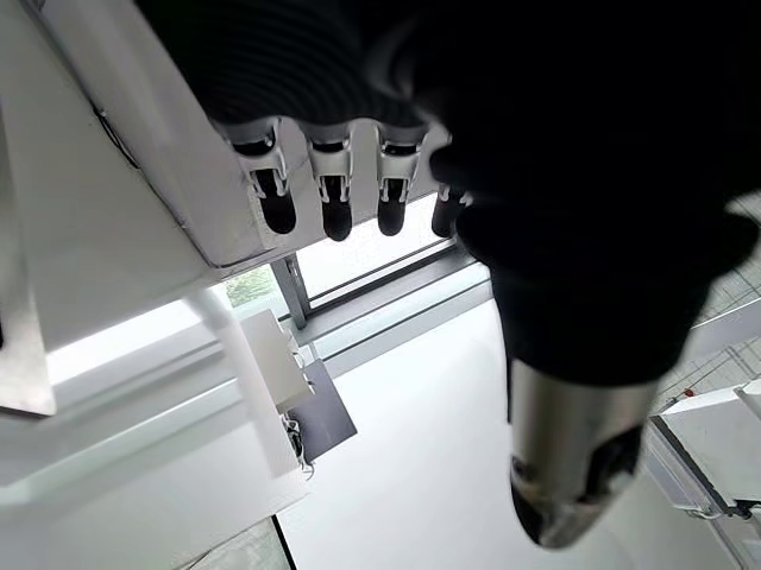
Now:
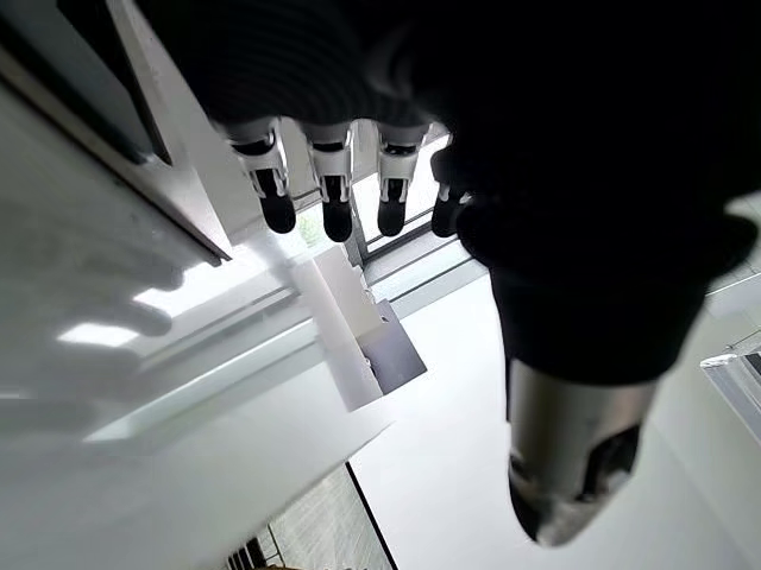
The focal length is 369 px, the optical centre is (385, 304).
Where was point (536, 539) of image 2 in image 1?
on the gripper
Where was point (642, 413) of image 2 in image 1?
on the gripper
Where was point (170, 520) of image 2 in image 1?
out of view
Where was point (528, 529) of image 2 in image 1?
on the gripper
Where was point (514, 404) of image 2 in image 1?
on the gripper
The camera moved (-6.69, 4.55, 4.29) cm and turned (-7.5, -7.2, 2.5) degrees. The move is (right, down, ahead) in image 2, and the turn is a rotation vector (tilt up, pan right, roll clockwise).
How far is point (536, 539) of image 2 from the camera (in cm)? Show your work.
In image 1: it moves with the camera, so can't triangulate
Estimated depth ≈ 8.6 cm
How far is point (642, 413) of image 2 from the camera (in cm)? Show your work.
In image 1: it moves with the camera, so can't triangulate
Estimated depth ≈ 6.7 cm
